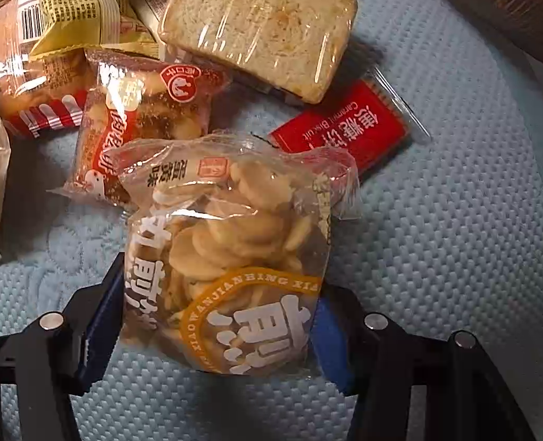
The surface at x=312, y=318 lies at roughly 9.3 cm from the camera.
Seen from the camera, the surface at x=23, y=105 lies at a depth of 11.7 cm.
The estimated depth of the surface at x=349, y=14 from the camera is 10.6 cm.
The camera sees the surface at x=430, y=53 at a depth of 14.0 cm.
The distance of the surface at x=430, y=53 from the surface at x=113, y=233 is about 18.4 cm.
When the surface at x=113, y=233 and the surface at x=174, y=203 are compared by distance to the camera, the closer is the surface at x=174, y=203.
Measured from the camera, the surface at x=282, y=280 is 8.8 cm away.
